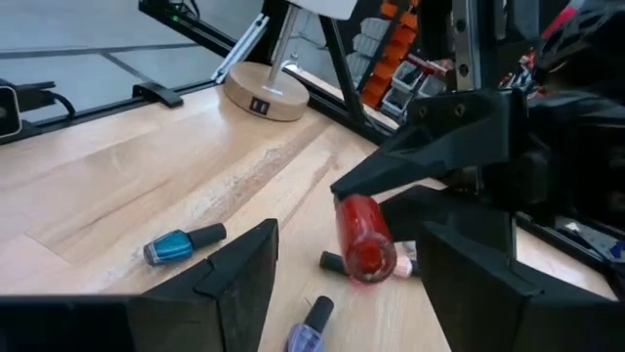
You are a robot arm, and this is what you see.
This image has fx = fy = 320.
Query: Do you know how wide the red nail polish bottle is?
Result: ~1.7 cm.
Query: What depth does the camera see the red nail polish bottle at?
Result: ~10.5 cm.
